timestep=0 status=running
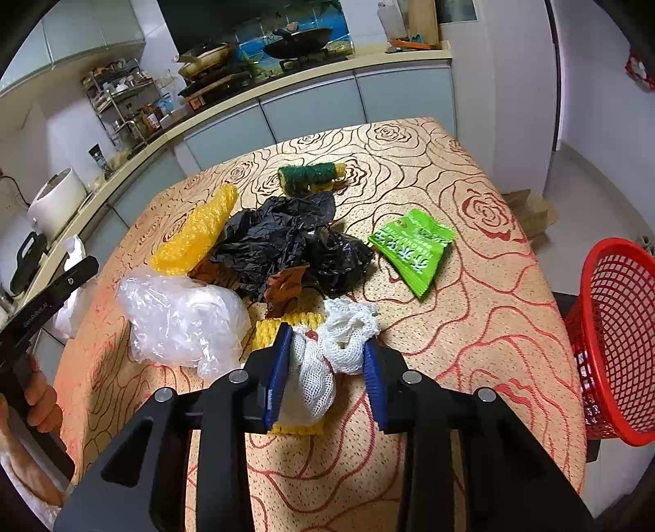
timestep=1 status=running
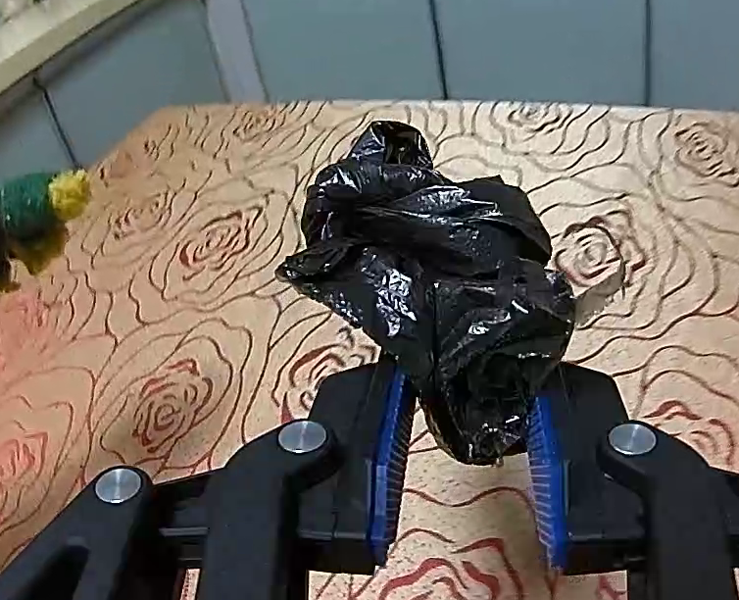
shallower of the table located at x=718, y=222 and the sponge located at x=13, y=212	the sponge
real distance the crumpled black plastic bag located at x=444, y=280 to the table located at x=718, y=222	306 millimetres
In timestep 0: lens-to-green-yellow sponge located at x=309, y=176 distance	241 millimetres
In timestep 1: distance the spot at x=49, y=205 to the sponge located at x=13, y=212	15 millimetres
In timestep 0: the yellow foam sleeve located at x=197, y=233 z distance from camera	144 millimetres
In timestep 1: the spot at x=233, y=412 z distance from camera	312 millimetres
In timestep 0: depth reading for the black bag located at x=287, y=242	157 millimetres
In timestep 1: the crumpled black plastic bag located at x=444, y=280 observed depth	104 millimetres
